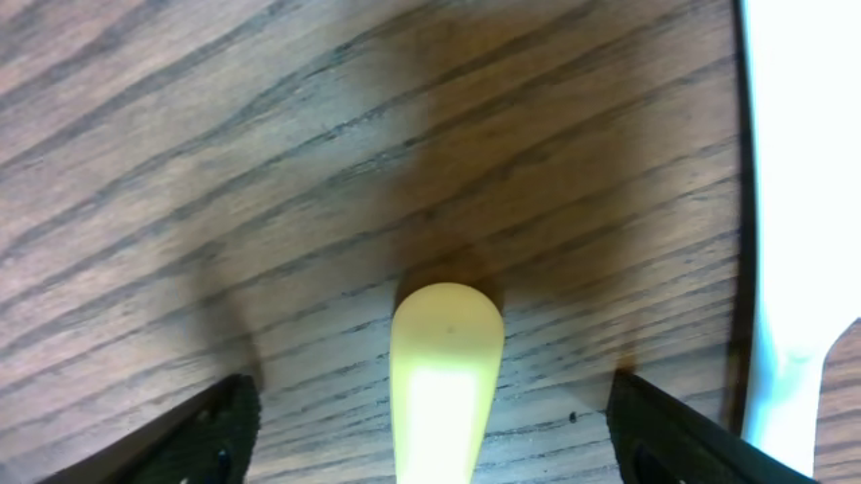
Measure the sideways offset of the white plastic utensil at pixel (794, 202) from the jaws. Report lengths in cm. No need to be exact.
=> Approximately 6 centimetres to the right.
